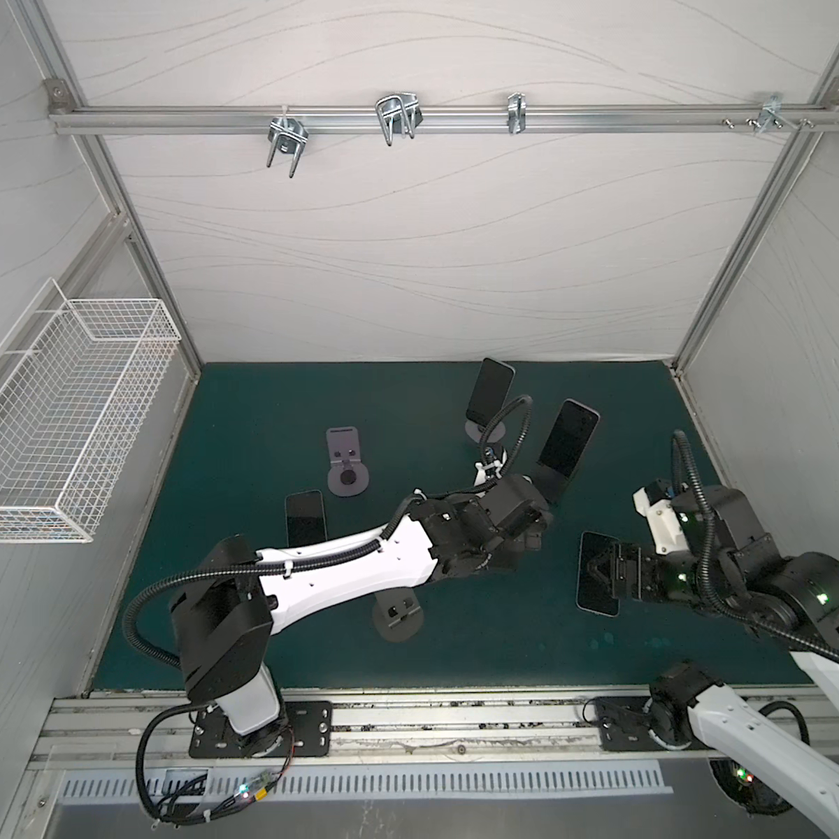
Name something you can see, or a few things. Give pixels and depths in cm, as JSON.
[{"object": "front left teal phone", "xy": [595, 572], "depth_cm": 66.5}, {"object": "purple phone", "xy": [565, 449], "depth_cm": 98.0}, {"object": "back centre phone", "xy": [493, 382], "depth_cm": 101.3}, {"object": "white slotted cable duct", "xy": [479, 781], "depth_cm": 71.6}]
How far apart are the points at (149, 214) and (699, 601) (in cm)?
108.3
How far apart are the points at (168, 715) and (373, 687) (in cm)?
28.8
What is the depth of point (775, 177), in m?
0.918
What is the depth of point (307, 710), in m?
0.762
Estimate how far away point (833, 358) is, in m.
0.830
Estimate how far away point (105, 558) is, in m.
0.912
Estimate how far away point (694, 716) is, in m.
0.632
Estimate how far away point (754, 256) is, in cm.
102.6
